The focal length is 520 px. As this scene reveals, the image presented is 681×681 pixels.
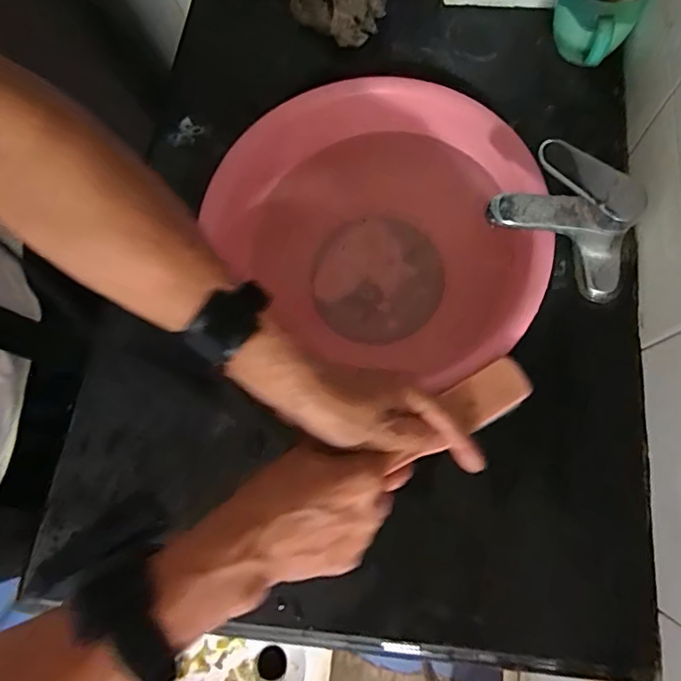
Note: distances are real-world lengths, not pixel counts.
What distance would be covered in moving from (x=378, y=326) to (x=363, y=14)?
0.343 m

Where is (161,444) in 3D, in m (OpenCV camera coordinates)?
(-0.153, 0.085, 0.497)

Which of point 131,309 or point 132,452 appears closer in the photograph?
point 131,309

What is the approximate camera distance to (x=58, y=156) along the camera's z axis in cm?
29.8

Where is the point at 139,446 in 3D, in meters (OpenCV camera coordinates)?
(-0.174, 0.088, 0.504)

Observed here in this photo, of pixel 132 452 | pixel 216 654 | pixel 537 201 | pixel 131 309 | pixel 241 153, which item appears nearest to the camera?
pixel 131 309

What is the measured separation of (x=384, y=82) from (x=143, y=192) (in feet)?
1.042

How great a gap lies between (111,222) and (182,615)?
0.223 m

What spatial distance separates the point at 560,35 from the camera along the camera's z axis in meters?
0.468

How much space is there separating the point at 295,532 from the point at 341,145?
48.2 centimetres

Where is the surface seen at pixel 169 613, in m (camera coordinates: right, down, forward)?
(-0.087, 0.140, 0.313)

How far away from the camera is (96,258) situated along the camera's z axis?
331mm

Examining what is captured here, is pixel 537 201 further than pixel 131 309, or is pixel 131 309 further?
pixel 537 201

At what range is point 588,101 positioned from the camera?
0.492 meters

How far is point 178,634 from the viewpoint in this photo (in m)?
0.317

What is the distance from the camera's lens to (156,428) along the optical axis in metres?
0.499

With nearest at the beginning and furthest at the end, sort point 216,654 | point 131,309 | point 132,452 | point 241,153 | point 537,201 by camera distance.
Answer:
point 131,309
point 537,201
point 132,452
point 241,153
point 216,654

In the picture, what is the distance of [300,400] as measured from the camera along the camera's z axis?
36.3cm

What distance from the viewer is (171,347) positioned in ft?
1.588

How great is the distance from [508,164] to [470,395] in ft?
0.785

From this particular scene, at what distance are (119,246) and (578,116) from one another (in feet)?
1.506

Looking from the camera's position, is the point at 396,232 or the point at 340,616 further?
the point at 396,232

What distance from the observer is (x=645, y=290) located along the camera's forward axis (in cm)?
43.1
